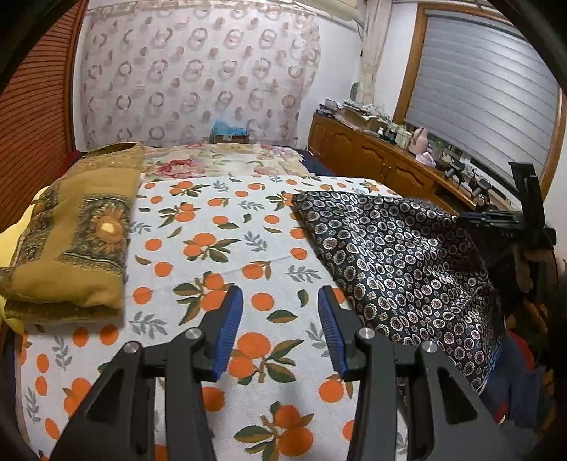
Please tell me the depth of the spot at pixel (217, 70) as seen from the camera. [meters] I'd estimate 1.436 meters.
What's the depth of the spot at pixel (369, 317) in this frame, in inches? Approximately 7.7 inches.
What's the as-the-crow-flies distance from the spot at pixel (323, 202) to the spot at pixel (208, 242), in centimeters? About 17.0 centimeters.
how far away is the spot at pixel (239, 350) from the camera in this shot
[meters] Close to 0.161 meters.
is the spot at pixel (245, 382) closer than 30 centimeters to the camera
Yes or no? yes
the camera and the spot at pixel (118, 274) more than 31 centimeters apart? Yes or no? no
